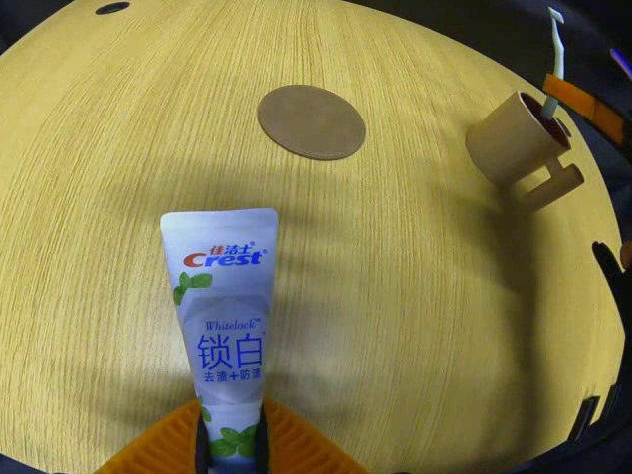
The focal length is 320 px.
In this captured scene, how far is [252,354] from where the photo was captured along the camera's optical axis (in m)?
0.102

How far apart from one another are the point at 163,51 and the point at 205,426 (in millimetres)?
327

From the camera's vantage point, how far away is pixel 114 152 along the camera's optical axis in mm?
178

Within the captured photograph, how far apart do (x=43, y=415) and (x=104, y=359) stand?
6.5 centimetres

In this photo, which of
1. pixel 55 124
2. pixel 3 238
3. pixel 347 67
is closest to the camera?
pixel 3 238

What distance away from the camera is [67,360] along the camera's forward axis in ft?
0.413

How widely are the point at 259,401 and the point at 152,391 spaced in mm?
77

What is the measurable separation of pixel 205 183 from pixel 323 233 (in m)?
0.082

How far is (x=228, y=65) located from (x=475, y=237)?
0.262 meters

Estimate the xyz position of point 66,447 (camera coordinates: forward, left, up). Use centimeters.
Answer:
(10.4, 14.2, -14.2)

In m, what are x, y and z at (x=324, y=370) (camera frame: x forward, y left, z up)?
(0.171, -0.008, -0.087)

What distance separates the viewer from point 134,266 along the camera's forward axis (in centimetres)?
15.8

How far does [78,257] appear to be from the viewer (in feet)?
0.487

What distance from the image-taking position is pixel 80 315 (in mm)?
138

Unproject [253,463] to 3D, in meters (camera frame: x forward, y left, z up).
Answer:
(0.099, 0.020, -0.106)

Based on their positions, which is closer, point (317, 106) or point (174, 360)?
point (174, 360)

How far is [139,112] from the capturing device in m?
0.194

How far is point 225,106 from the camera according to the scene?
0.215 metres

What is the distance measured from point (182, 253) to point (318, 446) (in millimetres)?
92

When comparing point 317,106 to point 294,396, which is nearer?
point 294,396

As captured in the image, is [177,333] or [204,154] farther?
[204,154]

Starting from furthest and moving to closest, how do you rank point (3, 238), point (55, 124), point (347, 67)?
1. point (347, 67)
2. point (55, 124)
3. point (3, 238)

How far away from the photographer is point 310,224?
0.655 feet
